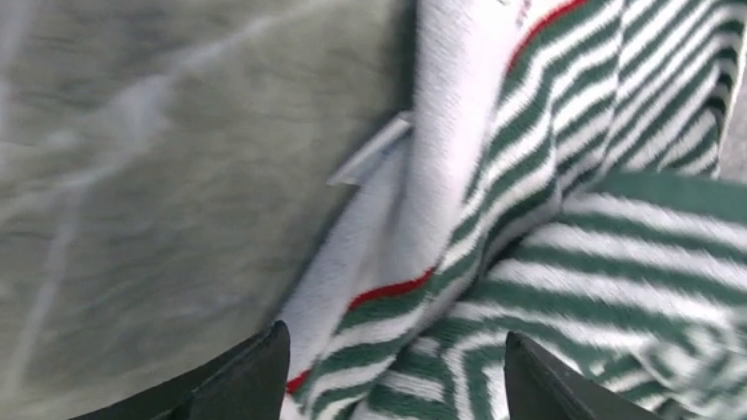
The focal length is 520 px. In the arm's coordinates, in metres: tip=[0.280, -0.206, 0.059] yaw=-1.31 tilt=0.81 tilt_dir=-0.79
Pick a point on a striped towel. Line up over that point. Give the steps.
Striped towel: at (573, 71)
Where the gripper would land: (323, 290)
Gap right in the picture ≈ 0.128 m
Gap up in the picture ≈ 0.057 m
Picture right, in the arm's axes = (cos(yaw), sin(yaw)) = (cos(-1.31), sin(-1.31)) = (0.258, -0.966)
Picture up, in the arm's axes = (-sin(yaw), cos(yaw)) = (0.966, 0.258)
Move = gap right × picture right + gap up × picture up = 0.128 × (0.258, -0.966) + 0.057 × (0.966, 0.258) = (0.088, -0.109) m
New position = tip + move = (0.280, -0.206) + (0.088, -0.109) = (0.368, -0.315) m
Length of the move = √(0.088² + (-0.109)²) = 0.140 m
Lined up before moving (within 0.02 m)? 0.140 ≥ 0.02, so no
